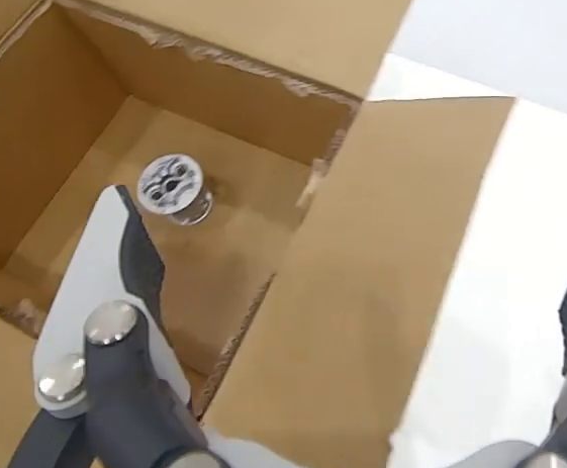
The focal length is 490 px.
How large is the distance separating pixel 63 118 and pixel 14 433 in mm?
308

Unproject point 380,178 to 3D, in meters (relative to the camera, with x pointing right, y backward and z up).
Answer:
(0.055, -0.290, 0.028)

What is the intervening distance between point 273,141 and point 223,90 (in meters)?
0.075

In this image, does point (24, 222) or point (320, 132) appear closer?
point (320, 132)

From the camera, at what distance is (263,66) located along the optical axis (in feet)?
1.223

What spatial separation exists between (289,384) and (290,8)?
265 millimetres

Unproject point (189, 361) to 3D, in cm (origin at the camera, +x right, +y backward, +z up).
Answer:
(-7.7, -46.7, -10.8)

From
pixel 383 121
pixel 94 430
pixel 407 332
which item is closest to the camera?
pixel 94 430

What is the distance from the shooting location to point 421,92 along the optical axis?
51.2 centimetres

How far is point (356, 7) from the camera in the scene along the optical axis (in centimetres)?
35.4

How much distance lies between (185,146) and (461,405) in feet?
1.188

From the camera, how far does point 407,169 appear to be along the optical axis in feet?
0.909

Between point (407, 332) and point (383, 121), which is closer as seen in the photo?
point (407, 332)

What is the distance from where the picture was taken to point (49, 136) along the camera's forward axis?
1.698 feet

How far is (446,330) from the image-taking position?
441 mm

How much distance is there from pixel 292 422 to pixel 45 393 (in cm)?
17.9

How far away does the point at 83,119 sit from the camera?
1.780 feet

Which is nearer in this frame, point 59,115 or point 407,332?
point 407,332

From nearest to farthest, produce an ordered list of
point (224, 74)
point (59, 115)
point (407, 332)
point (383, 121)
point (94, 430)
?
point (94, 430) < point (407, 332) < point (383, 121) < point (224, 74) < point (59, 115)

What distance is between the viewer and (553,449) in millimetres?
61

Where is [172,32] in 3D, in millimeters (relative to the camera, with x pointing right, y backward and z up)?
(-93, -397, 155)

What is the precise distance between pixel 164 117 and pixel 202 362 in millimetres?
253

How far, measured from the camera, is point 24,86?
0.469m
